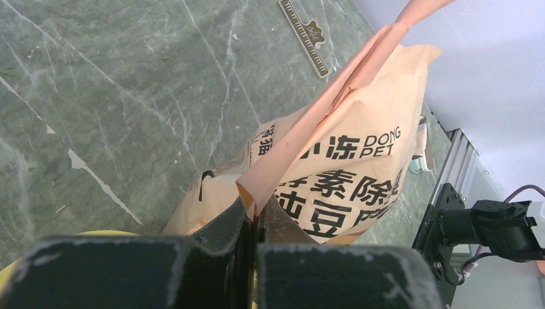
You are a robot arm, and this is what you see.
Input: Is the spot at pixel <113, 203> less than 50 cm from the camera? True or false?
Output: true
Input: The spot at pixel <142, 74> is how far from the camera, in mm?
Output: about 318 mm
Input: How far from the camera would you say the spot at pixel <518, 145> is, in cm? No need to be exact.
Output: about 64 cm
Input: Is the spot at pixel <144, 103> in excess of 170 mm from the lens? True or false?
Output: true
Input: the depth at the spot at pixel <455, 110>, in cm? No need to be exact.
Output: about 67 cm
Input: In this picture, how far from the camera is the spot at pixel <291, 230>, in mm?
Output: about 84 mm
